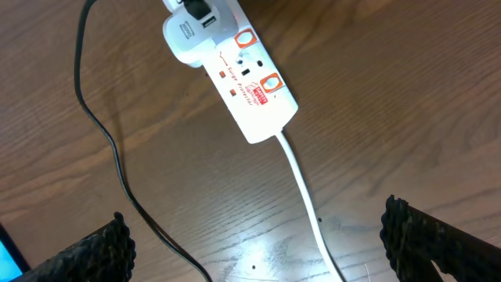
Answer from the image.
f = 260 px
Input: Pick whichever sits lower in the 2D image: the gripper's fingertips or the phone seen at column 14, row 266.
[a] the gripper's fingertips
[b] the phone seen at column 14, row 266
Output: b
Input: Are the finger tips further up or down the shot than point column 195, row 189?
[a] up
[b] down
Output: b
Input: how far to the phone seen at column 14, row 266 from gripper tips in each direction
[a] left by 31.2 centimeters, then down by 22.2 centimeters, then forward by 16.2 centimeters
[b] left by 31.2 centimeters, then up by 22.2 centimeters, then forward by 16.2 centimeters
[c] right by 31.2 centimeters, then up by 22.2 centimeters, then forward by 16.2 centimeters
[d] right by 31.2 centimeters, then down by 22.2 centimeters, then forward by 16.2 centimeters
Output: a
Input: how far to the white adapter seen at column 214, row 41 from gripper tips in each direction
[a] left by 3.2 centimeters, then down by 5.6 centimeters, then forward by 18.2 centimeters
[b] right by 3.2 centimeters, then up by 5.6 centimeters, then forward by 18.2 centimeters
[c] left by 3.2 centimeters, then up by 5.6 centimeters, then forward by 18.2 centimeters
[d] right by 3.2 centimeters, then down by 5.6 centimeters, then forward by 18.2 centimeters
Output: c
